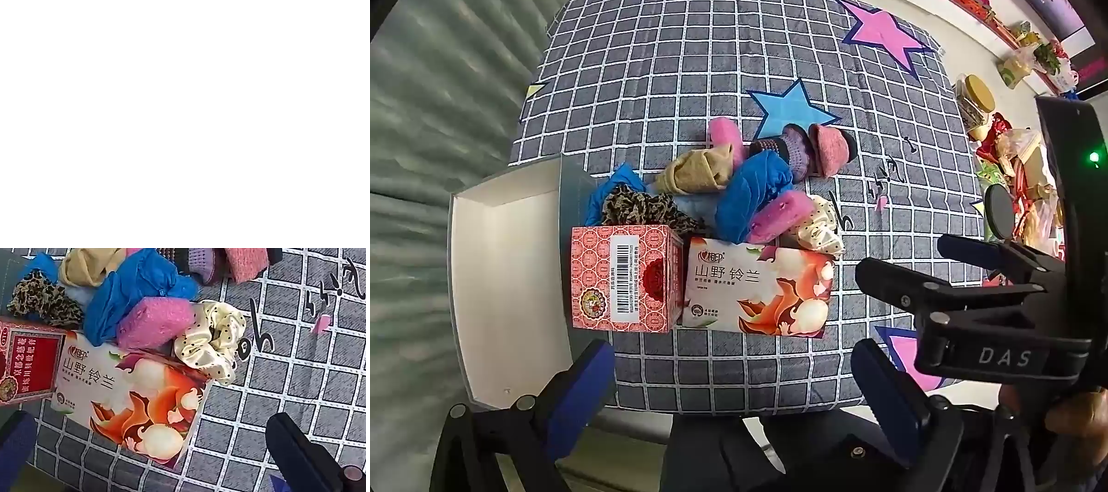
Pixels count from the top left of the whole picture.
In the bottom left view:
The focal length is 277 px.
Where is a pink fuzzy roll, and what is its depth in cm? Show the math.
Position in the image: (156, 321)
Edges: (119, 323), (193, 323)
Apparent size = 193 − 119 = 74 px
Physical size ≈ 6.6 cm
Distance from the camera = focal length × physical size ÷ apparent size = 277 × 6.6 ÷ 74 = 24.7 cm
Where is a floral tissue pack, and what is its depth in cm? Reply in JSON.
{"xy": [138, 400], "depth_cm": 24.2}
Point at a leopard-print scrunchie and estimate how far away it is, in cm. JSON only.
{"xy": [43, 297], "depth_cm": 27.1}
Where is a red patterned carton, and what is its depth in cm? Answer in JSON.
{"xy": [3, 363], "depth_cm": 21.4}
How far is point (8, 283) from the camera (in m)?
0.333
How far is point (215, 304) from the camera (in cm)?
26.4
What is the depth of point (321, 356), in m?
0.243
